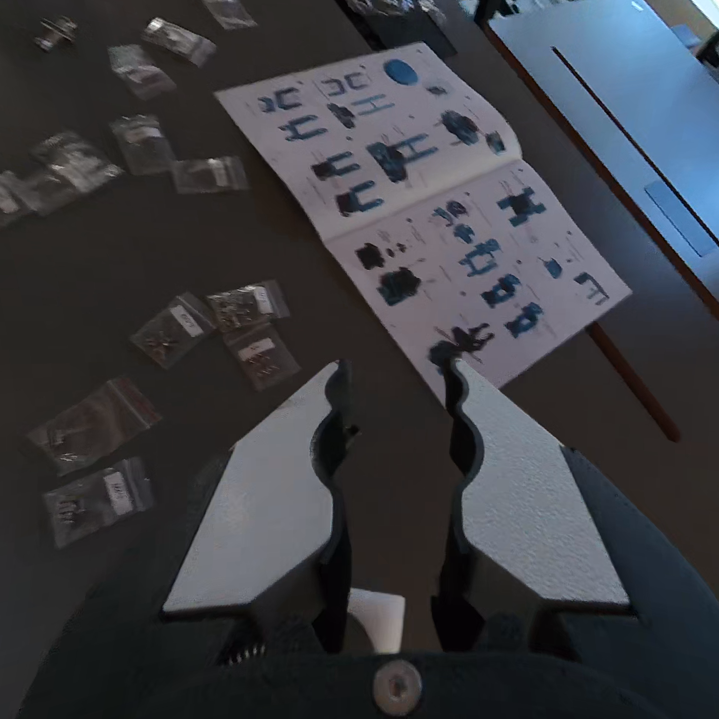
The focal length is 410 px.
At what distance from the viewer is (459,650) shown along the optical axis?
0.287 metres

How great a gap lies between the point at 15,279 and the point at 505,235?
44.9cm

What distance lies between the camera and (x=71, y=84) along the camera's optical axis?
45.0 centimetres

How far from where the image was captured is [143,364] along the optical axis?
350 millimetres

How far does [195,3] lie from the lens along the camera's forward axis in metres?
0.523

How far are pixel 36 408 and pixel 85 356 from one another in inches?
1.95

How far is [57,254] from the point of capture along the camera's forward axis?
37.8cm

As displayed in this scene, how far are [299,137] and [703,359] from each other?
0.510 m

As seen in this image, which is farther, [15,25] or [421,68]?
[421,68]

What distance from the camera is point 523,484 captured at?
7.9cm

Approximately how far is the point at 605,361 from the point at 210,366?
38.9cm

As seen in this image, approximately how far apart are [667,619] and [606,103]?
1.638 meters

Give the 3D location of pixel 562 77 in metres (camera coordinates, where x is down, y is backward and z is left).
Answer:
(-0.848, -1.291, -0.630)

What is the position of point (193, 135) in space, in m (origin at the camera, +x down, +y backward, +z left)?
(-0.213, -0.450, 0.157)

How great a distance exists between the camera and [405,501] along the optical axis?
1.087 ft

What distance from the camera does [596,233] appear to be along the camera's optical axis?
0.489m

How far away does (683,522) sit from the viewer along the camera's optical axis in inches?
13.93

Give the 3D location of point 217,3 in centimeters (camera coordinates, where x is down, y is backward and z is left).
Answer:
(-39.1, -52.8, 15.2)

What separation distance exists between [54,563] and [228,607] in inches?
12.03
